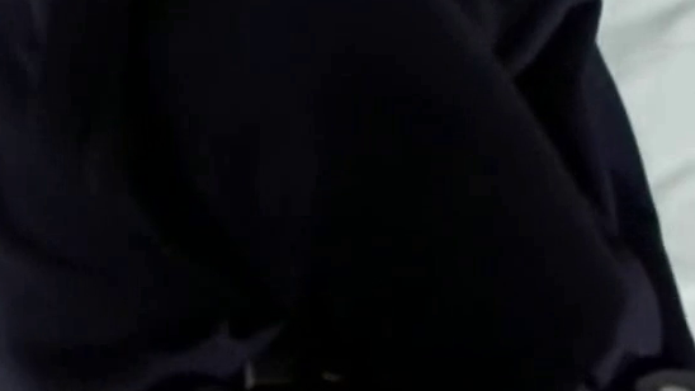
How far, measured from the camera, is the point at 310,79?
0.426ft

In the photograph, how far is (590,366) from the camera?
0.123m

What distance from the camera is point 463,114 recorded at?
0.411 feet

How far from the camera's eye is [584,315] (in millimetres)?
123

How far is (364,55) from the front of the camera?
5.03 inches

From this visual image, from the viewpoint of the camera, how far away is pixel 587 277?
0.411 ft

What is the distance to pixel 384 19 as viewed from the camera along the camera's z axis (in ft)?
0.420

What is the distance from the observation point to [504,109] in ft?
0.417

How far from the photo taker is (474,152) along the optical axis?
12.5cm
